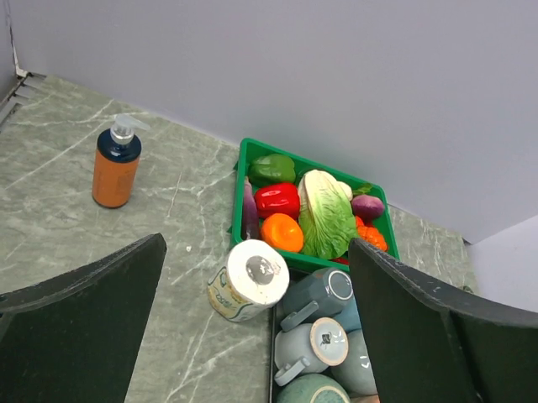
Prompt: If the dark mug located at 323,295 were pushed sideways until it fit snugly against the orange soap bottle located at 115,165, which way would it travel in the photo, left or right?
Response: left

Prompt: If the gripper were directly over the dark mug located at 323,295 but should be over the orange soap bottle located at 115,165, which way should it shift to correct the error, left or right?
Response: left

